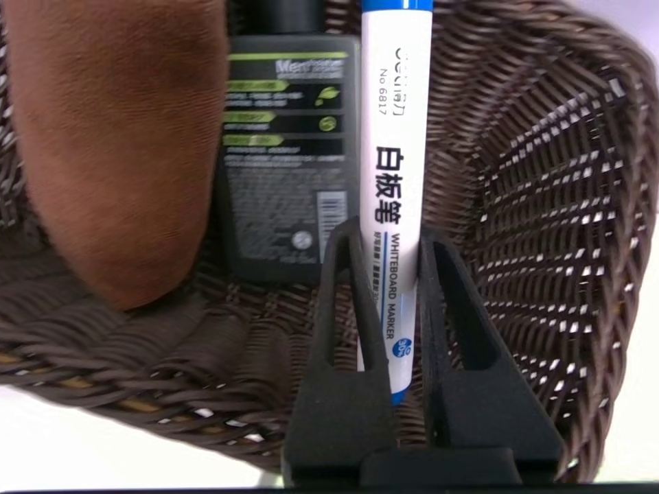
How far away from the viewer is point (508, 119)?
0.225 metres

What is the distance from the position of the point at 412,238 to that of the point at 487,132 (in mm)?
155

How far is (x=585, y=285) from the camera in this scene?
0.164 meters

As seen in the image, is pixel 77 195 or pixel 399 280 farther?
pixel 77 195

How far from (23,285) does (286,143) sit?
4.49 inches

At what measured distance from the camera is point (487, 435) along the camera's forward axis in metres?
0.068

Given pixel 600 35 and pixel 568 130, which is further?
pixel 568 130

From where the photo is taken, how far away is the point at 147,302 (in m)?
0.182

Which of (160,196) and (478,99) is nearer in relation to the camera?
(160,196)

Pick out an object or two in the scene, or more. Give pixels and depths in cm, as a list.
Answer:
- white marker (394, 136): 10.2 cm
- folded brown towel (117, 136): 13.3 cm
- dark green pump bottle (287, 158): 17.5 cm

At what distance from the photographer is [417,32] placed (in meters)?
0.094

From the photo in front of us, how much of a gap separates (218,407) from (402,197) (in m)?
0.083

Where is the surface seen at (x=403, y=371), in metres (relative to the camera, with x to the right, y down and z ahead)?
(0.021, 0.036, 0.126)

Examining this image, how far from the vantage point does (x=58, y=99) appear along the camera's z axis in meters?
0.125

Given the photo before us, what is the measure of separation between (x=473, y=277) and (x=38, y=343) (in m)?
0.195

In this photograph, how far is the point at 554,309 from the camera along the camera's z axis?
0.175 metres

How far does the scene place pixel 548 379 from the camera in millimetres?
162

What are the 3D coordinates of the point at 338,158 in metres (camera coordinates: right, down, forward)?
(0.004, -0.035, 0.175)
